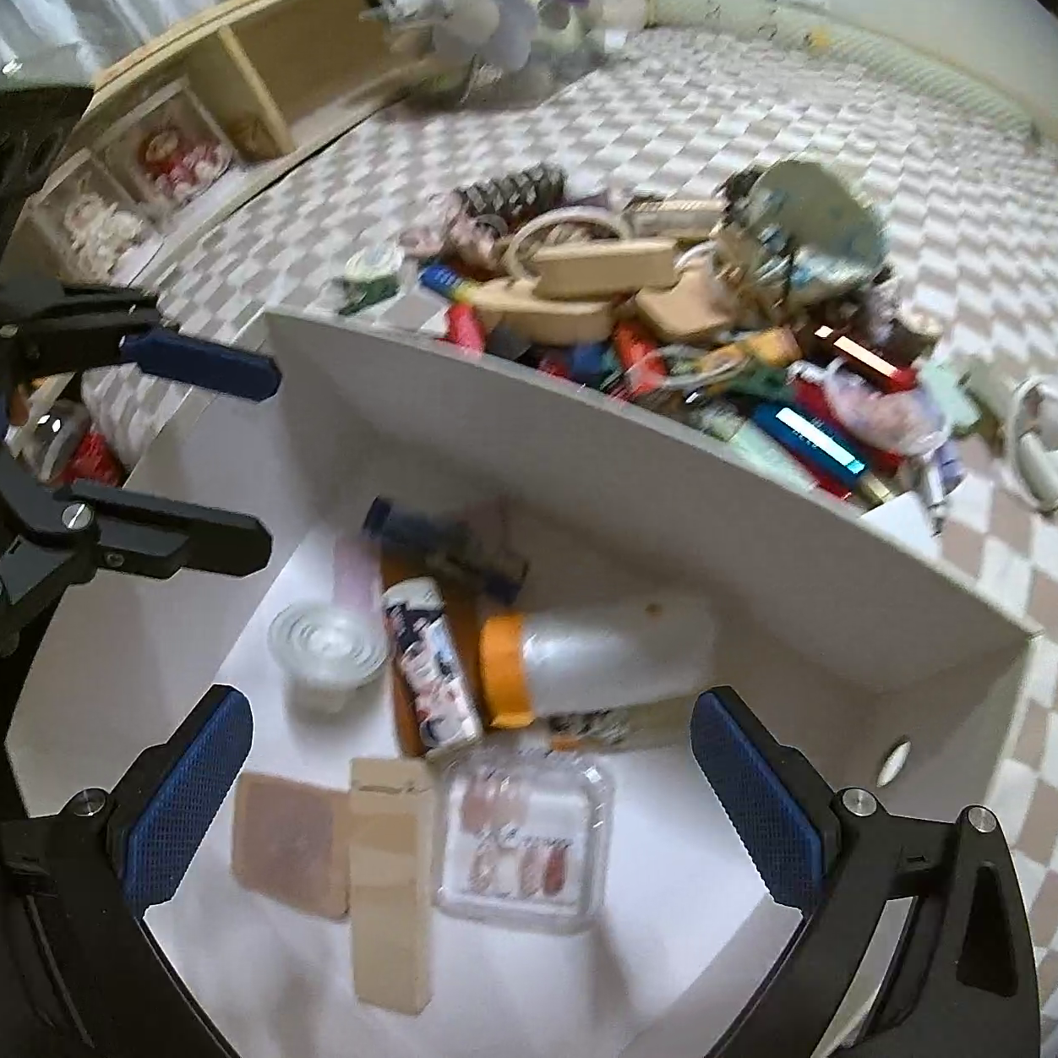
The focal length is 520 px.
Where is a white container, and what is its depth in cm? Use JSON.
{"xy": [645, 647], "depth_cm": 17.7}
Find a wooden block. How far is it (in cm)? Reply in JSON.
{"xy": [579, 269], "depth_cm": 27.1}
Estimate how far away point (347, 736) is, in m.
0.240
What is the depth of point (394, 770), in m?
0.208
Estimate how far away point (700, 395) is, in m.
0.255
